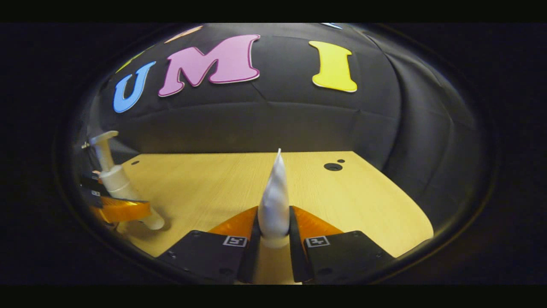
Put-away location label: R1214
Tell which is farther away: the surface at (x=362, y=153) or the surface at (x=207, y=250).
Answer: the surface at (x=362, y=153)
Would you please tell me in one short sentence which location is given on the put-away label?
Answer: The put-away location is R1214.
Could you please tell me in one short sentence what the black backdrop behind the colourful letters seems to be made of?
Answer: The black backdrop seems to be made of fabric.
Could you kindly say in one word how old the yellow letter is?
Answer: Unknown
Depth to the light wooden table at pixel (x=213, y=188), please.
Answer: 11.2 in
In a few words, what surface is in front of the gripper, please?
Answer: A light wooden tabletop
